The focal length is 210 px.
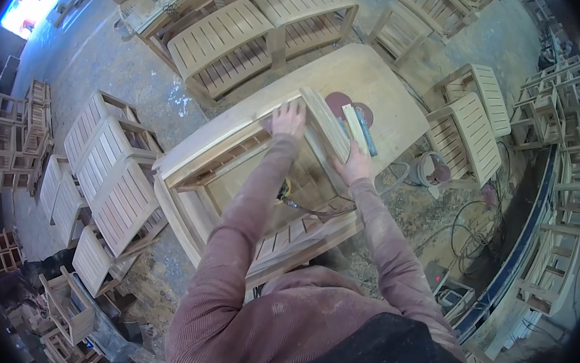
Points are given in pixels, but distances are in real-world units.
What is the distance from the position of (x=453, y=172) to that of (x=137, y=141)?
7.027 ft

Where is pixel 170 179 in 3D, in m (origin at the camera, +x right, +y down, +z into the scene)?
(-0.312, -0.004, 0.493)

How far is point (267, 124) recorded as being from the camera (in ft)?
1.574

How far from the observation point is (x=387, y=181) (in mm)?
1237

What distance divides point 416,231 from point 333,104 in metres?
1.084

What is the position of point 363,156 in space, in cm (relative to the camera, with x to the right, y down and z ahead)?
(17.0, -5.7, 46.8)

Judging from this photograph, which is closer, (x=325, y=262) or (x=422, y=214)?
(x=325, y=262)

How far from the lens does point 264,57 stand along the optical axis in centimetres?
111.2

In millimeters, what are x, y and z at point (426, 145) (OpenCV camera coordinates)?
(906, -232, 1178)

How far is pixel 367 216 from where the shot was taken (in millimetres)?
409

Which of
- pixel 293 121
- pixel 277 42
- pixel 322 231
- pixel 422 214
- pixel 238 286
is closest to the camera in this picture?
pixel 238 286

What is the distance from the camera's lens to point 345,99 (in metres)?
0.785

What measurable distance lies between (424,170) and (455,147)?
0.389 metres

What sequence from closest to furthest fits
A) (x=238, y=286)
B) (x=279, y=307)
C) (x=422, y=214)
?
(x=279, y=307), (x=238, y=286), (x=422, y=214)

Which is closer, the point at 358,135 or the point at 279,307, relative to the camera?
the point at 279,307

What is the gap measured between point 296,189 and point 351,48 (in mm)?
682

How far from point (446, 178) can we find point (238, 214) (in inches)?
50.45

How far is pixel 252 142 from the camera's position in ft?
2.411

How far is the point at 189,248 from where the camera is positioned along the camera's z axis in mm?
488

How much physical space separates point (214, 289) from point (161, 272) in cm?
149.9

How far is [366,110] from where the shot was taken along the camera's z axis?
0.788 m

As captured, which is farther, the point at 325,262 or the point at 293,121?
the point at 325,262

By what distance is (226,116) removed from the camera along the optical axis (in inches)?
32.20
